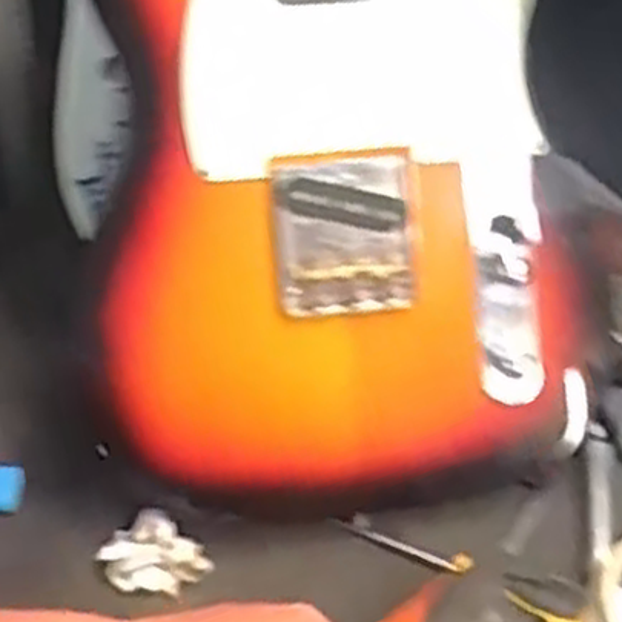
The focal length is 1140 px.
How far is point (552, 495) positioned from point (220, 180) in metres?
0.294

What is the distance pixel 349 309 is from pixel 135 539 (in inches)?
7.20

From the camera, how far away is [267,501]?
68.2 cm

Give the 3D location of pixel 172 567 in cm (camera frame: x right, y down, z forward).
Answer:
(-8.0, 14.7, 66.4)

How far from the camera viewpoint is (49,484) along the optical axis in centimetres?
79.0

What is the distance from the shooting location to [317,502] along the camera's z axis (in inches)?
27.01

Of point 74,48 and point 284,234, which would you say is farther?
point 74,48

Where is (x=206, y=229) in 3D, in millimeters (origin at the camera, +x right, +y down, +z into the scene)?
(-57, -45, 621)

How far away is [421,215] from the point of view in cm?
63.7

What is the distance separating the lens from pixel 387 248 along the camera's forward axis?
2.099ft

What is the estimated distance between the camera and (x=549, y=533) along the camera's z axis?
0.729 meters

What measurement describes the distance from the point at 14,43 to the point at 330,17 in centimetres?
22.3

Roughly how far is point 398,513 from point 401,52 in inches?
10.74

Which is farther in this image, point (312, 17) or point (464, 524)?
point (464, 524)

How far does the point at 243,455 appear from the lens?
2.163 feet

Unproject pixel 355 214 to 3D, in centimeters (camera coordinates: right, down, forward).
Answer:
(2.5, -5.4, 63.5)

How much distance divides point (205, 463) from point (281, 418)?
5.1 centimetres

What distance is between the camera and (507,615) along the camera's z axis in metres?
0.625

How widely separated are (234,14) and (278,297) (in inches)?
6.26

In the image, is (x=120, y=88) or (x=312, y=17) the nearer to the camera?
(x=312, y=17)

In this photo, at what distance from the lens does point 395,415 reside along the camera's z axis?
0.671 meters
